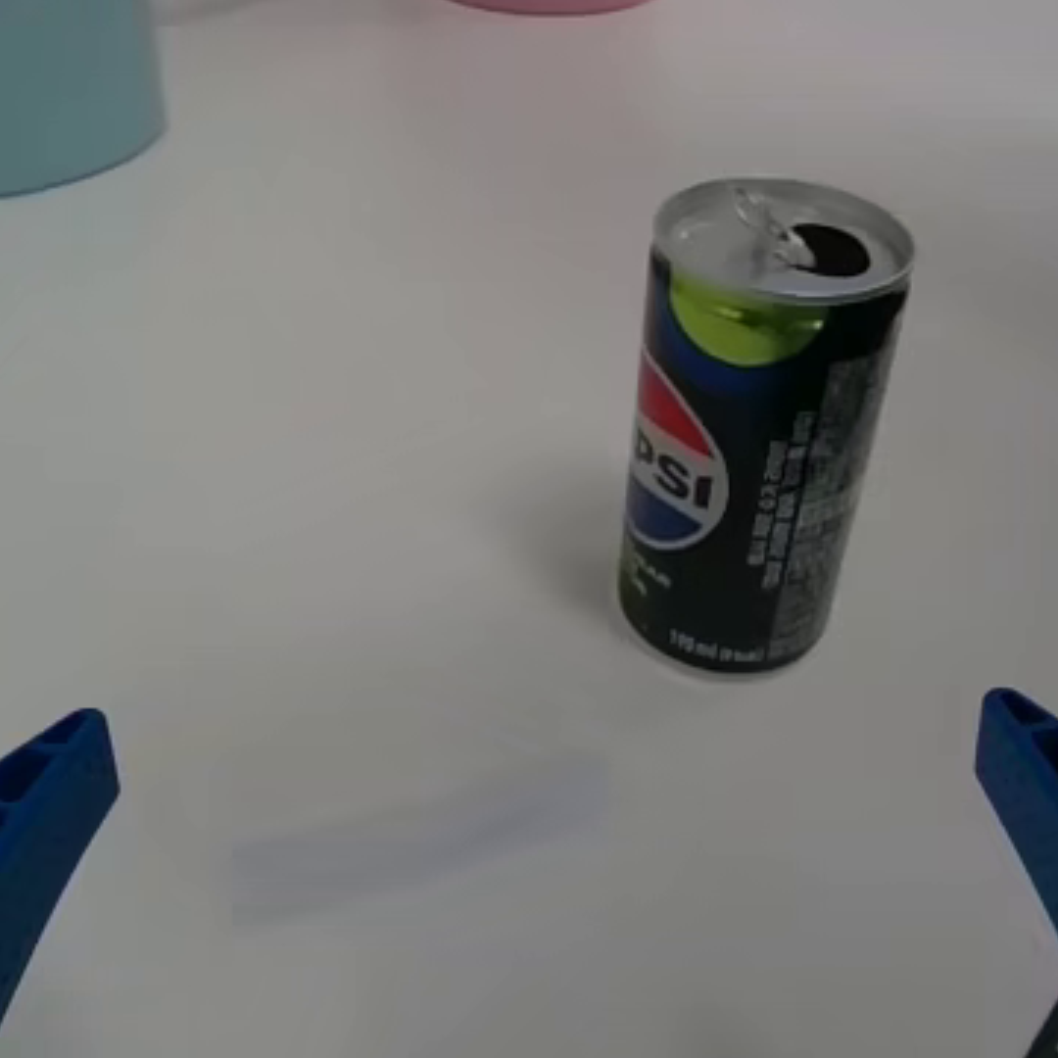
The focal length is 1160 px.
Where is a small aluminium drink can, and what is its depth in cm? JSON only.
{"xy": [768, 433], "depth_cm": 23.0}
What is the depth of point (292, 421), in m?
0.352
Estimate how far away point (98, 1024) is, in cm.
20.3
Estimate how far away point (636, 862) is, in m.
0.232
